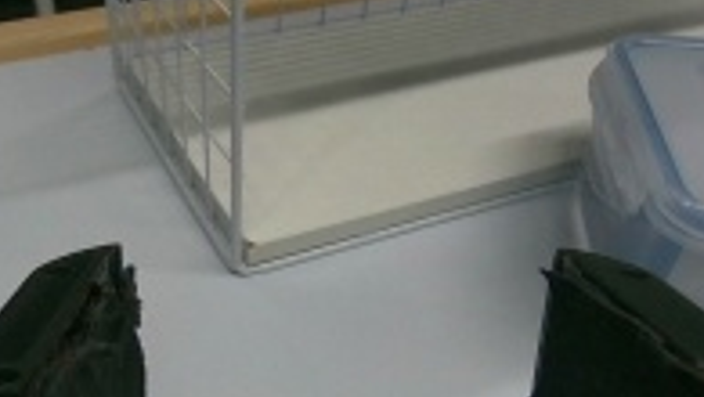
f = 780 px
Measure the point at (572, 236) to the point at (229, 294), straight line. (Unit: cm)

14.2

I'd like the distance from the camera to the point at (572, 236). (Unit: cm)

32.8

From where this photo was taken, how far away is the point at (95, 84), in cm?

38.9

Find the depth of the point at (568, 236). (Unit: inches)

12.9

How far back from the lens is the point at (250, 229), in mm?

292

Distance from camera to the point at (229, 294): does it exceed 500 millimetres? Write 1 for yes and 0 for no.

0

